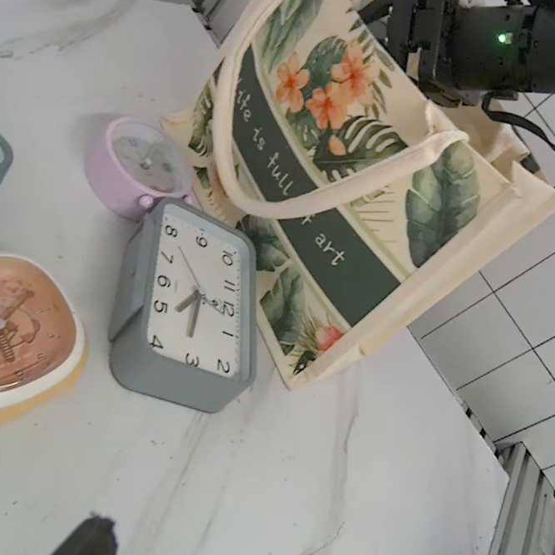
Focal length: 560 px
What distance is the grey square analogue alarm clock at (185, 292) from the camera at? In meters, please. approximately 0.425 m
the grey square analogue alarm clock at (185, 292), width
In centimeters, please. approximately 11.0 cm
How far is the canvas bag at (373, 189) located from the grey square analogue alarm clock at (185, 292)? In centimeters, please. approximately 16.1 cm
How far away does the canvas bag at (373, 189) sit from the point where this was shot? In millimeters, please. approximately 388 mm
